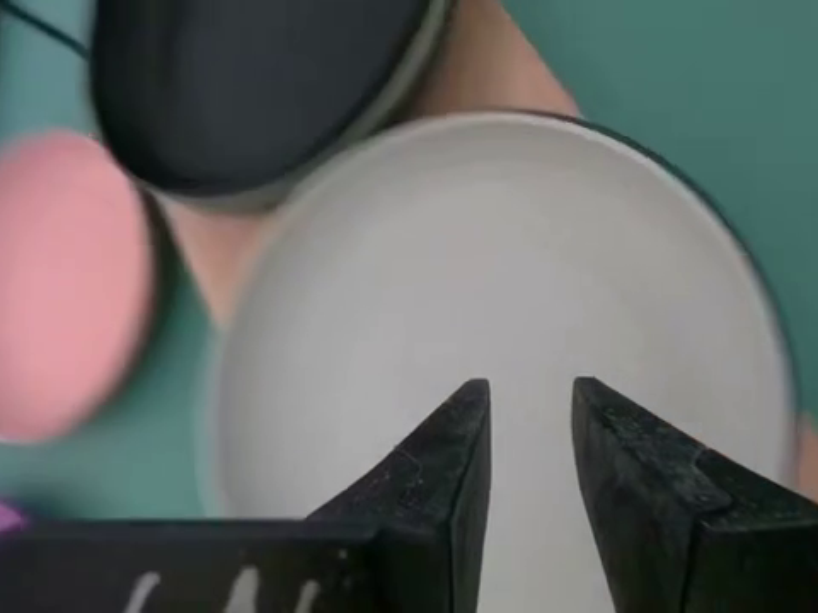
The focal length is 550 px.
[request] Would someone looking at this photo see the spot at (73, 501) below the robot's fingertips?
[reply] Yes.
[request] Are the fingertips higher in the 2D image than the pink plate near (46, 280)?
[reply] No.
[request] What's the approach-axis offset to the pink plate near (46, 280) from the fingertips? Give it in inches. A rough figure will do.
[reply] Still 10 in.
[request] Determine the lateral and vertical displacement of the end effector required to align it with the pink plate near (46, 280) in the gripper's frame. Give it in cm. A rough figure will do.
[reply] Go 30 cm left and 5 cm down.
